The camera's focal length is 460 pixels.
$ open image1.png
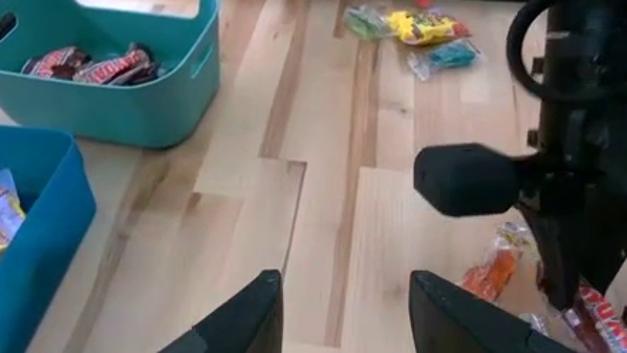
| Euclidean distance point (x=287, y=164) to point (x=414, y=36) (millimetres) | 203 |
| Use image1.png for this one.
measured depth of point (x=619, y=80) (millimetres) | 214 |
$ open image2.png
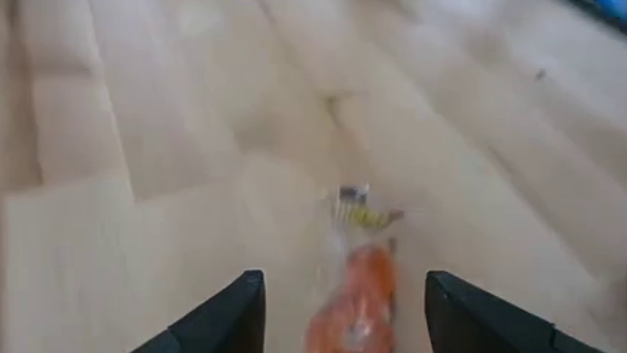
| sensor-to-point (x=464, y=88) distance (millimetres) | 224 |
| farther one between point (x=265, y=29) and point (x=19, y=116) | point (x=265, y=29) |
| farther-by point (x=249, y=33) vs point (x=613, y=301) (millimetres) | 108 |
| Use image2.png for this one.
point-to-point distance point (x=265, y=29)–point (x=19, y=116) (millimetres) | 129 |
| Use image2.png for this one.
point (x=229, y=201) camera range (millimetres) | 167 |
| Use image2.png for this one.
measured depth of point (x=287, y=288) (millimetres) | 143 |
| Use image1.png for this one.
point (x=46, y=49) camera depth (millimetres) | 453 |
